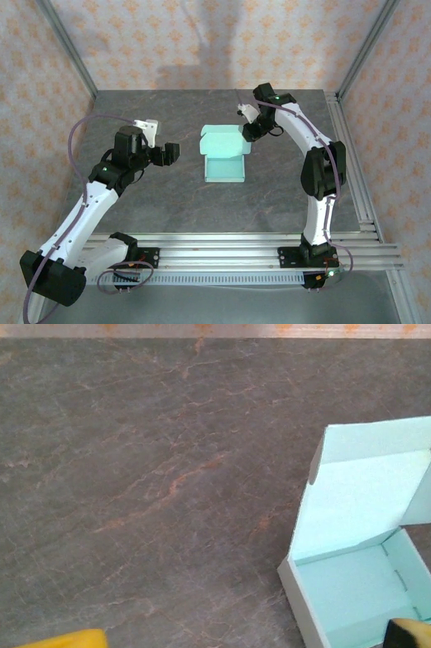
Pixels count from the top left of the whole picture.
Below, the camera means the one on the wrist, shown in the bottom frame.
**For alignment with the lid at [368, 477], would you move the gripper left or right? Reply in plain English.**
From the hand's current position, the lid at [368, 477] is to the right.

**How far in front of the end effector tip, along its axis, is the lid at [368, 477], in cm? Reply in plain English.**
Projected onto the approach axis, the distance from the fingertips to the lid at [368, 477] comes to 20 cm.

